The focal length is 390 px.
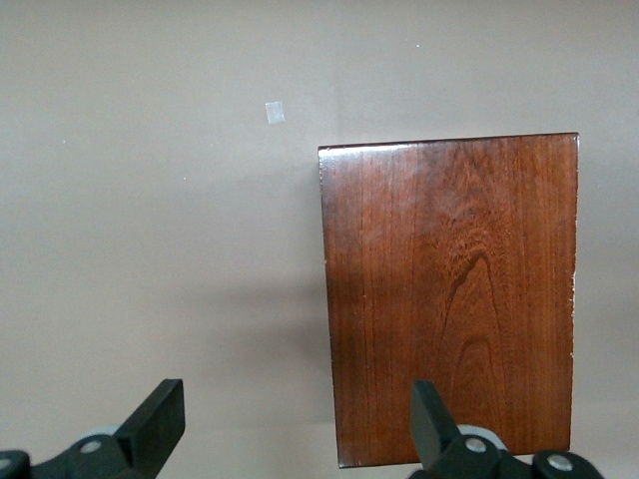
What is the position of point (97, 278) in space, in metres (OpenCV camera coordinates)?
(-0.349, 0.054, 0.595)

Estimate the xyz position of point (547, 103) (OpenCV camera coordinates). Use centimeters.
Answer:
(33.5, -21.0, 57.2)

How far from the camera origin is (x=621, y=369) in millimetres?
632

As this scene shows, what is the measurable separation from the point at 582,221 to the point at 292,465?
2.010 feet

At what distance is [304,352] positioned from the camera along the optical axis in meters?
0.617

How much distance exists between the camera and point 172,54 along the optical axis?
21.73 inches

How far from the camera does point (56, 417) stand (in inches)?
24.55

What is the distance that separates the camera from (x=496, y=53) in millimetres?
561

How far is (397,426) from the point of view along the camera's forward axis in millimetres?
410

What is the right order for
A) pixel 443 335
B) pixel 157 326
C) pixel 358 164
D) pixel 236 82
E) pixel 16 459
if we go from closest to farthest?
1. pixel 16 459
2. pixel 358 164
3. pixel 443 335
4. pixel 236 82
5. pixel 157 326

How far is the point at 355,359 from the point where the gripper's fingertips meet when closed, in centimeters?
24.5

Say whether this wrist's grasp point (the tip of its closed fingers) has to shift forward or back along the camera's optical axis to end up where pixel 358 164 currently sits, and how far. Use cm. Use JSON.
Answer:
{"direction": "forward", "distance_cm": 20.8}

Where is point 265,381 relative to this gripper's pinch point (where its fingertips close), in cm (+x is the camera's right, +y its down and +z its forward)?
(-8.2, 16.0, 45.8)

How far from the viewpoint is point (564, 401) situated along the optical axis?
413mm

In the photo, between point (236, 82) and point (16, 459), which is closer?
point (16, 459)

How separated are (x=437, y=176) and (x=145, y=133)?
43.0 cm

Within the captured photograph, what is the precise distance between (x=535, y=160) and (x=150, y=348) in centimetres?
59.1

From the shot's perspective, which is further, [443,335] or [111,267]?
[111,267]

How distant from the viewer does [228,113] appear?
1.854 ft

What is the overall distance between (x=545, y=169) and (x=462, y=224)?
3.82 inches

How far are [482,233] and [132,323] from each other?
1.730 ft

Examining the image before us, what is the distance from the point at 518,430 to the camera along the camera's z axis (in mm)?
416

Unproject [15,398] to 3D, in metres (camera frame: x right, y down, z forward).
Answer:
(-0.493, 0.249, 0.617)

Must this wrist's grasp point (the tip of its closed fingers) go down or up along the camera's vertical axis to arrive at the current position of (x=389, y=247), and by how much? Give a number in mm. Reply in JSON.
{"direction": "up", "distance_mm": 58}

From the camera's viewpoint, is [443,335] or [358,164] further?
[443,335]

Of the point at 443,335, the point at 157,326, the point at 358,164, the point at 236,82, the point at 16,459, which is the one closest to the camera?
the point at 16,459

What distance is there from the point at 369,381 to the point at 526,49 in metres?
0.520
